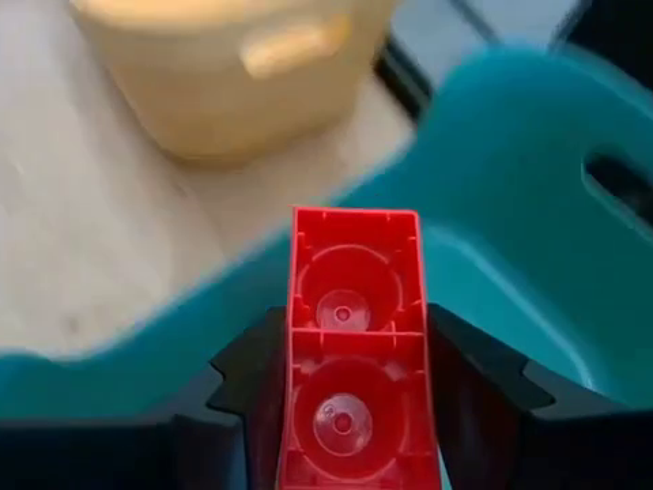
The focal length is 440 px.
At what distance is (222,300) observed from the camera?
0.182m

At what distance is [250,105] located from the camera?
0.234 m

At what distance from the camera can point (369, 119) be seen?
0.310m

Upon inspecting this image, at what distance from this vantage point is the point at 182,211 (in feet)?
0.871

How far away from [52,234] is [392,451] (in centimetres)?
23.9

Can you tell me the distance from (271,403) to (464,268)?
0.211 meters

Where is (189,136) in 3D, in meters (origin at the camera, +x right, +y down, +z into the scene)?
(-0.077, -0.060, 0.244)

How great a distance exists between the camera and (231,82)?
211mm

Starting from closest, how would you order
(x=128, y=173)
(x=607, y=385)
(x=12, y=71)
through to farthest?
(x=607, y=385), (x=128, y=173), (x=12, y=71)

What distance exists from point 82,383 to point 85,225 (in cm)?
13.5

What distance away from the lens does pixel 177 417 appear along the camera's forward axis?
0.128 ft

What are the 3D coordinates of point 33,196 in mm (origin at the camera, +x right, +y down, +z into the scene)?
(-178, -29, 259)

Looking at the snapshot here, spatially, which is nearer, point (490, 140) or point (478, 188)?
point (490, 140)

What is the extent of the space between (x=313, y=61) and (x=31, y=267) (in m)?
0.192

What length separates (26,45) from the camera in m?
0.311

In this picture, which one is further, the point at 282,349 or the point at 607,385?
the point at 607,385

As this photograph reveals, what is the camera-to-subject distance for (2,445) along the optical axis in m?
0.035

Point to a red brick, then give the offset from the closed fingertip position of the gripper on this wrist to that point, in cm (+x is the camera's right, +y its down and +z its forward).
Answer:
(350, 347), offset (-0.1, 0.4, -1.0)
